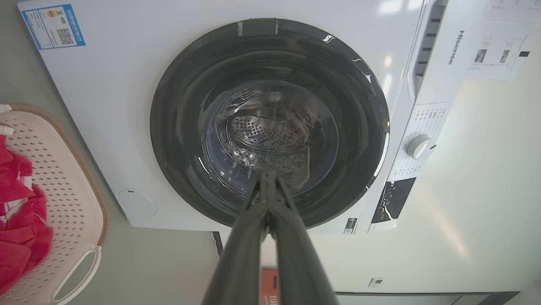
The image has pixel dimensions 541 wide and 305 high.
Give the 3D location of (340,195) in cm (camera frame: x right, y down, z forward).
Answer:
(16.9, 10.3, 52.3)

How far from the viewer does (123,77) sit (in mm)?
442

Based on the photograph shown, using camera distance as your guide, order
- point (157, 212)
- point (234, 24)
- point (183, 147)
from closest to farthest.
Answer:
1. point (234, 24)
2. point (183, 147)
3. point (157, 212)

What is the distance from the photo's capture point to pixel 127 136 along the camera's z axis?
511 millimetres

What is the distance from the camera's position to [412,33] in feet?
1.286

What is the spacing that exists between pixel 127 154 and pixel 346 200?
0.552 m

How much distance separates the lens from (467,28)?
38.9cm

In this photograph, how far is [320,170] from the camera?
52.4 cm

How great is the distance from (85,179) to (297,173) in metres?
0.458

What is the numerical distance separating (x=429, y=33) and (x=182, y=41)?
0.449 metres

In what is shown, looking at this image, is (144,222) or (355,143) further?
(144,222)

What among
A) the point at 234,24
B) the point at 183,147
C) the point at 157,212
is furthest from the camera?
the point at 157,212

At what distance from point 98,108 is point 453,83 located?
2.494 feet

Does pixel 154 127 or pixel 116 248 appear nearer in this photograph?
pixel 154 127

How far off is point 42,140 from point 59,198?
13.4cm

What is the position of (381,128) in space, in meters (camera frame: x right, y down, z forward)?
(0.221, -0.047, 0.435)

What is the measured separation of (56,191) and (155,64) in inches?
12.74

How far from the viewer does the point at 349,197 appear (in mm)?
522

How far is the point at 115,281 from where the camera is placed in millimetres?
651

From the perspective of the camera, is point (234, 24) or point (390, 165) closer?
point (234, 24)

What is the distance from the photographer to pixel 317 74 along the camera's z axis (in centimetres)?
40.0

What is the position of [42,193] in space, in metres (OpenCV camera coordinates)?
(-0.453, 0.080, 0.411)

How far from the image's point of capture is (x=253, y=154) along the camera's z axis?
57.1cm
